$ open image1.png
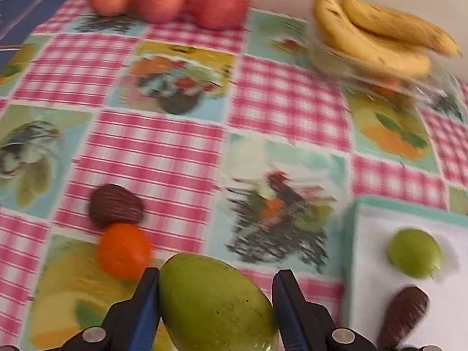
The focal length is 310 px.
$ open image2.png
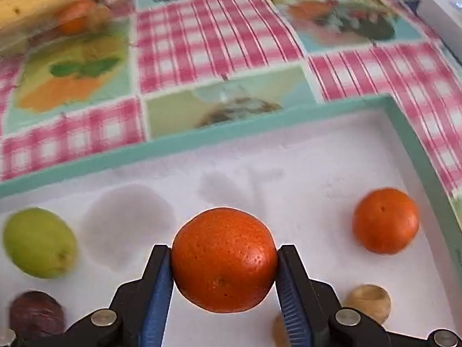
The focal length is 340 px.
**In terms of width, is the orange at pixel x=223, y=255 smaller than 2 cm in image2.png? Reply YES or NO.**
NO.

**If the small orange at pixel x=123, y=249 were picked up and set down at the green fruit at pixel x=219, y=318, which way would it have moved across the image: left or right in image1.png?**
Right.

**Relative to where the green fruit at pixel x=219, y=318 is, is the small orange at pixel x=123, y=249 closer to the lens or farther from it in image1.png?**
Farther.

